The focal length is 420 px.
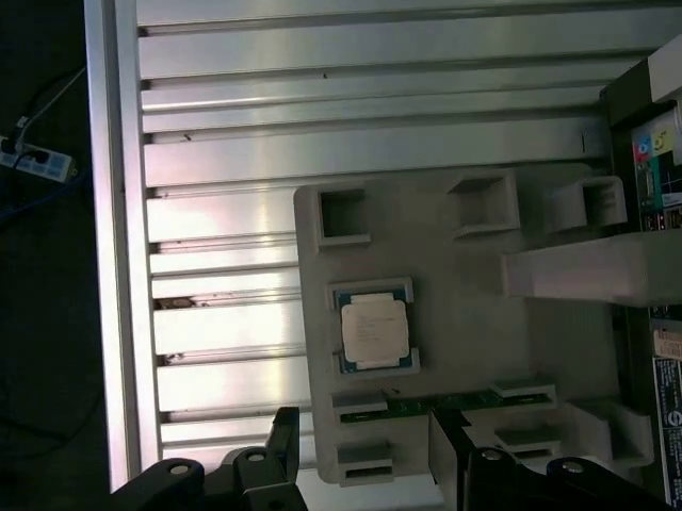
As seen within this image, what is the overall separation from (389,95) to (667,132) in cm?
18.0

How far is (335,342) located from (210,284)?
0.097 meters

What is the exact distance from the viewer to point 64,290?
1090mm

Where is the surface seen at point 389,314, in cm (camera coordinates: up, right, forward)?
(-3.5, 3.3, 27.9)

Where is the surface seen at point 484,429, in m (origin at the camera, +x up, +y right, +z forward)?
(-0.117, 0.101, 0.292)

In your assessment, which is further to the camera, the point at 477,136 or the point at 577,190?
the point at 477,136

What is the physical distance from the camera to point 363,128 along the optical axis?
1.005 feet

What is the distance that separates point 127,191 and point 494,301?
0.272 meters

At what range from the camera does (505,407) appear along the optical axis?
0.882 feet

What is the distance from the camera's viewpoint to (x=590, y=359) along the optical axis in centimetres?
29.6

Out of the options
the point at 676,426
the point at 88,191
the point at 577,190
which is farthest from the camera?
the point at 88,191

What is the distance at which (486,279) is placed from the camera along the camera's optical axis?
0.296 meters

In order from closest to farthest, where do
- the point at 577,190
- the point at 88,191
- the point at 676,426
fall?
1. the point at 577,190
2. the point at 676,426
3. the point at 88,191

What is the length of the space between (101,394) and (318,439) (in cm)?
102.3

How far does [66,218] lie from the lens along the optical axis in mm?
1098

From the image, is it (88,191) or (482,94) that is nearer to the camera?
(482,94)

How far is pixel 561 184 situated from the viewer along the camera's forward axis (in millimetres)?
301

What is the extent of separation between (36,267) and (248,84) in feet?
3.533

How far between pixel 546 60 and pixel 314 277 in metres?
0.236

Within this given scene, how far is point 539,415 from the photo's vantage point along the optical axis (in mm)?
292

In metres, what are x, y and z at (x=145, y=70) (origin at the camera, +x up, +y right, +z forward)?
(0.139, -0.141, 0.304)

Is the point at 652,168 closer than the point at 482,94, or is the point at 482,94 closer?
the point at 652,168

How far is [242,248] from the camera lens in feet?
0.988
